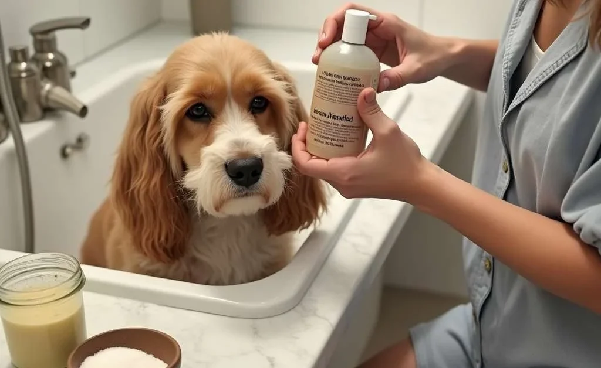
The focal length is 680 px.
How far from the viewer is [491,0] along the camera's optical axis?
187 cm

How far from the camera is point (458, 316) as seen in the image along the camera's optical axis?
126 centimetres

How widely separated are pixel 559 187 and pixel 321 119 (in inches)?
12.9

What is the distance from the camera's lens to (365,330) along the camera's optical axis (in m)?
2.02

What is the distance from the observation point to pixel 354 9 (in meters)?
1.02

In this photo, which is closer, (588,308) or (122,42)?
(588,308)

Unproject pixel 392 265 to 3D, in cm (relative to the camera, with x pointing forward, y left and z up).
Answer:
(230, -31, -28)

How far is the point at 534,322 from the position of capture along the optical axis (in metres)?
1.01

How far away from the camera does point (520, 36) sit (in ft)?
3.51

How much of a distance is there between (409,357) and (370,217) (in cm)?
26

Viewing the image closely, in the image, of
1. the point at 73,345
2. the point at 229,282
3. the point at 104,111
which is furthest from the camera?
the point at 104,111

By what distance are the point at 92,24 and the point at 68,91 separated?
1.43 ft

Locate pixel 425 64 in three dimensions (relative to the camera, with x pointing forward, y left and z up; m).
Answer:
(1.20, -0.22, 0.21)

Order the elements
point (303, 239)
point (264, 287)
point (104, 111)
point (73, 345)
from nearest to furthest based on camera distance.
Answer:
point (73, 345) < point (264, 287) < point (303, 239) < point (104, 111)

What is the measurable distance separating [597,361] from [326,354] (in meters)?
0.38

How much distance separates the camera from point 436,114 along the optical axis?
1645mm

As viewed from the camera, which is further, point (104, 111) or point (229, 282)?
point (104, 111)

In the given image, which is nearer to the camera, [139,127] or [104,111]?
[139,127]

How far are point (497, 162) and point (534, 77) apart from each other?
0.24 meters

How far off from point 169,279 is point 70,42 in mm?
975

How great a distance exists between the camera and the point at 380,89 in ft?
3.47

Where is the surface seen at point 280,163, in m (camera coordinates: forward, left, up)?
(1.05, 0.03, 0.03)

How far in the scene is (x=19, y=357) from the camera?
2.77 feet
